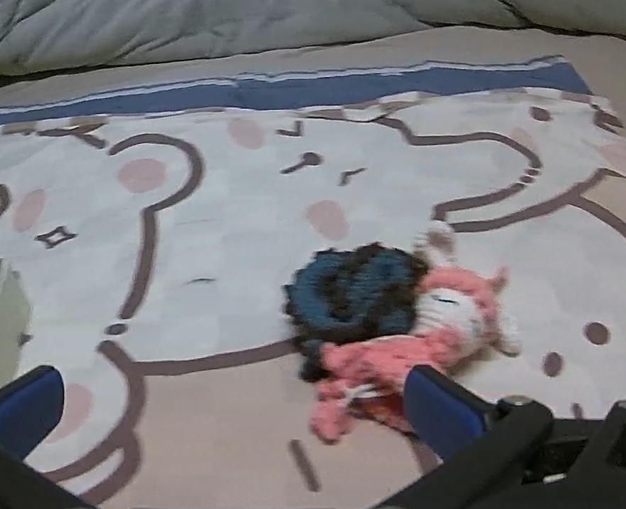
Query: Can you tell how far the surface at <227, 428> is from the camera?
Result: It's roughly 28.7 centimeters from the lens.
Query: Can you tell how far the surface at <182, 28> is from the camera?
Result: It's roughly 61.2 centimeters from the lens.
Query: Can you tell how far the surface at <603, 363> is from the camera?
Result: It's roughly 30.7 centimeters from the lens.
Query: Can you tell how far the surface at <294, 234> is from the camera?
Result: It's roughly 39.5 centimeters from the lens.
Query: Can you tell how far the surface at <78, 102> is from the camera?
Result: It's roughly 52.6 centimeters from the lens.
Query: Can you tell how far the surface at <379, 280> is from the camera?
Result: It's roughly 30.0 centimeters from the lens.
